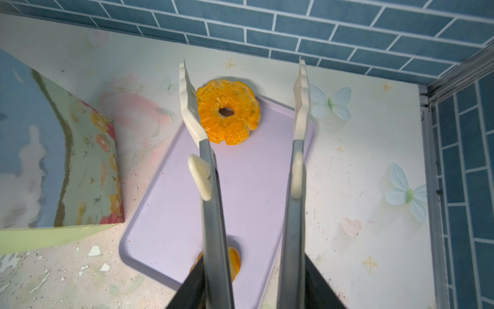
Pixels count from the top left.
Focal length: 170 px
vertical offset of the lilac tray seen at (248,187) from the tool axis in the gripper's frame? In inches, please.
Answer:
Down by 4.4 in
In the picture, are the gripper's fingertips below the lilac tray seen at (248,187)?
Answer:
Yes
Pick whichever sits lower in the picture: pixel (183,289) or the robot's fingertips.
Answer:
Pixel (183,289)
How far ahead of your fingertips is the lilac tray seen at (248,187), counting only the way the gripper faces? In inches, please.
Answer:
9.0 in
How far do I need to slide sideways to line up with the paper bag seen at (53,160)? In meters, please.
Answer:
Left by 0.237 m
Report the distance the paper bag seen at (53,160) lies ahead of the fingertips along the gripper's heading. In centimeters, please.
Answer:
12.9 cm
